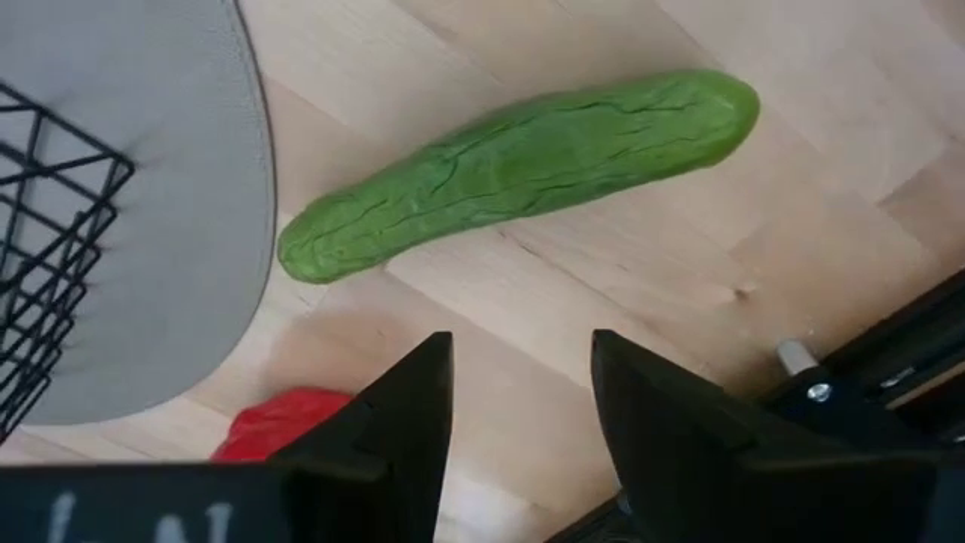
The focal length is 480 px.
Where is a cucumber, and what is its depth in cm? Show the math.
Position in the image: (519, 159)
Opposite edges: (280, 236), (754, 91)
Size in pixels = sqrt((754 - 280)**2 + (236 - 91)**2) = 496 px
Physical size ~ 15.8 cm
Distance from the camera = focal length * physical size / size in pixels = 480 * 15.8 / 496 = 15.3 cm
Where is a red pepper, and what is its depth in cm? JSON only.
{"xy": [287, 426], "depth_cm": 23.4}
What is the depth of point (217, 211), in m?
0.204
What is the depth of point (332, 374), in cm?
25.1
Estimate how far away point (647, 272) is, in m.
0.208
